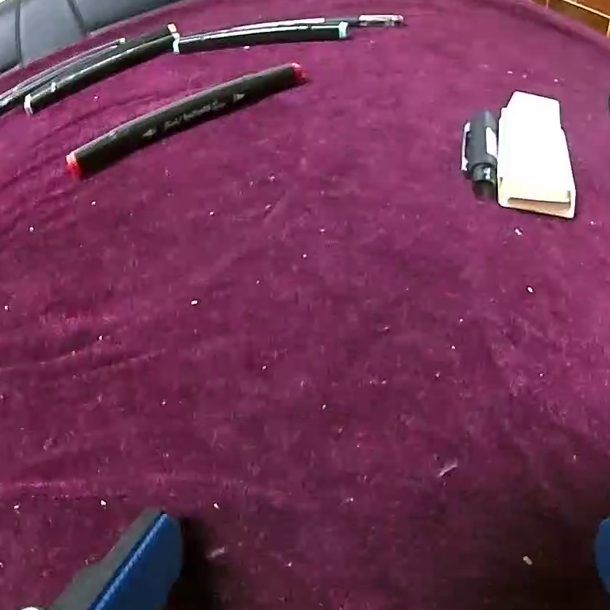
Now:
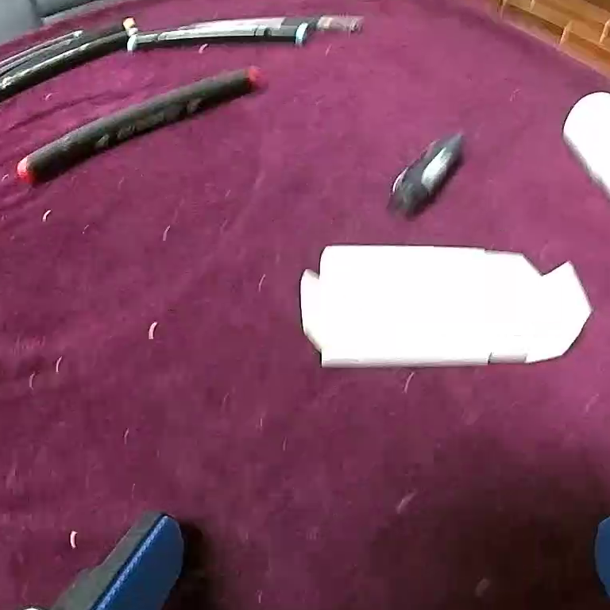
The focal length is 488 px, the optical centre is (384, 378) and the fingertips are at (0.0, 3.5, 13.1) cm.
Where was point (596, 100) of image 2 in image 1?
out of view
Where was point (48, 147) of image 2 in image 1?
[95, 141]
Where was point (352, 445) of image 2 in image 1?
[391, 408]
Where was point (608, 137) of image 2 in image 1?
out of view
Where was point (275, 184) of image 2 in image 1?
[319, 167]
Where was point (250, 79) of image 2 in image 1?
[293, 74]
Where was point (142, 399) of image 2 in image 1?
[182, 368]
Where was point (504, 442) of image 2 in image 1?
[550, 411]
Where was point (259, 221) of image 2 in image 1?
[303, 201]
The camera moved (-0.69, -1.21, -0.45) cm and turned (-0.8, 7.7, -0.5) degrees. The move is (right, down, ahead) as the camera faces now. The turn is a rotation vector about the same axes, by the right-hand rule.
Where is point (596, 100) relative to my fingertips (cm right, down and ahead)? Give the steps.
Match in image 1: out of view, so can't triangulate
Depth ≈ 23.1 cm
Right of the camera ≈ 12.3 cm
Down from the camera ≈ -16.2 cm
From the fingertips = (right, down, depth) − fingertips = (12.3, -16.2, 23.1) − (0.0, 3.5, 13.1) = (12.3, -19.7, 10.0) cm
Between the fingers? no
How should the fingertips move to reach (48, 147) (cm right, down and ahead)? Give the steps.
Match in image 1: (95, 141)
Lens distortion: too large to triangulate
Depth ≈ 18.9 cm
Right of the camera ≈ -17.6 cm
Down from the camera ≈ -12.1 cm
From the fingertips = (right, down, depth) − fingertips = (-17.6, -12.1, 18.9) − (0.0, 3.5, 13.1) = (-17.6, -15.6, 5.8) cm
Between the fingers? no
